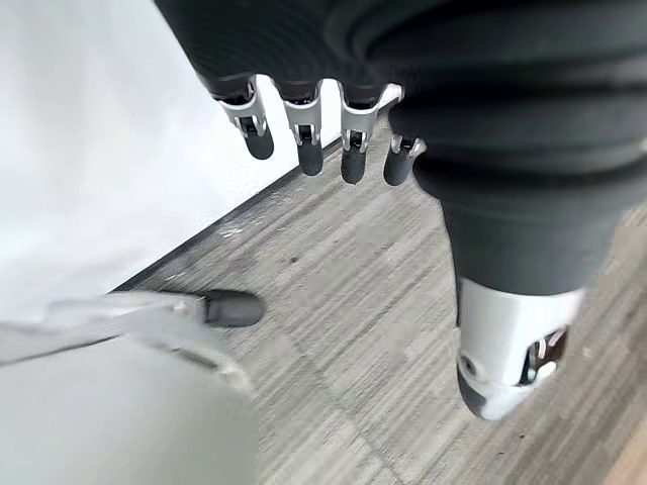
Q: depth from camera for the spot at pixel (x=541, y=241)
A: The camera is 56 mm from the spot at pixel (x=541, y=241).
Q: What's the depth of the spot at pixel (x=335, y=350) in this frame?
A: 621 mm, roughly.
Q: Distance of the spot at pixel (x=353, y=463) relative to the spot at pixel (x=335, y=350)?
A: Just about 222 mm.
